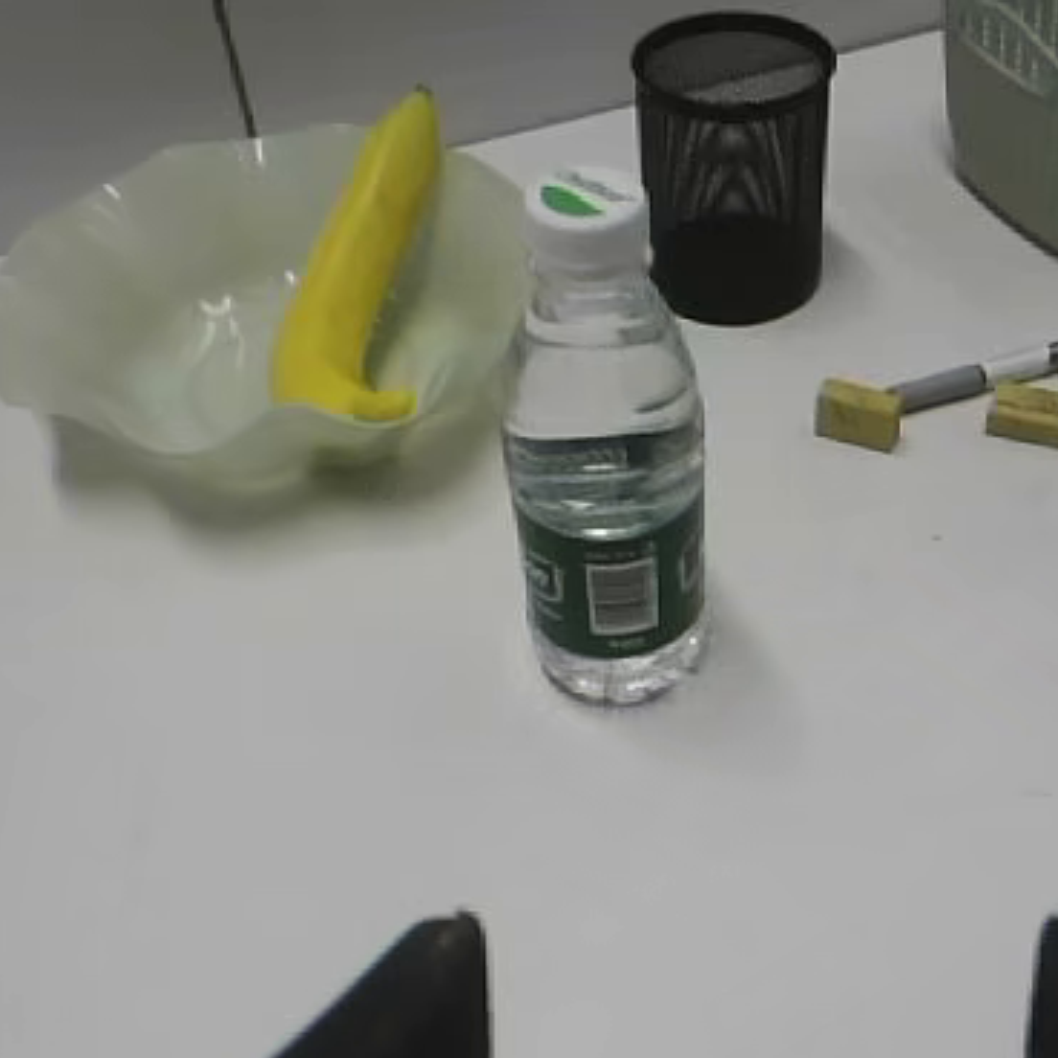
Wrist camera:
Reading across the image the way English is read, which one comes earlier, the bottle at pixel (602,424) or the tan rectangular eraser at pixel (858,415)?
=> The bottle.
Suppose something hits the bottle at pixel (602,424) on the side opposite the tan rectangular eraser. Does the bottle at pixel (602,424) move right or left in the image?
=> Right.
